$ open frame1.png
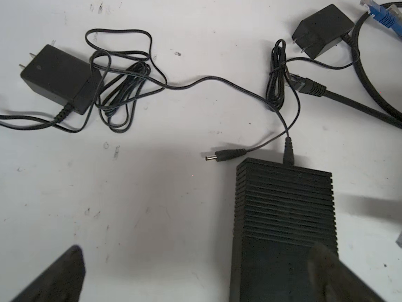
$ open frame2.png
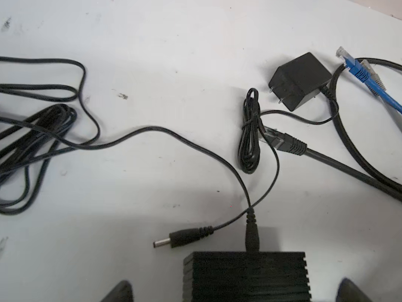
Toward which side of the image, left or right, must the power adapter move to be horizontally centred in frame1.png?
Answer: left
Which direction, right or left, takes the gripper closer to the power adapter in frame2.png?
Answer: right
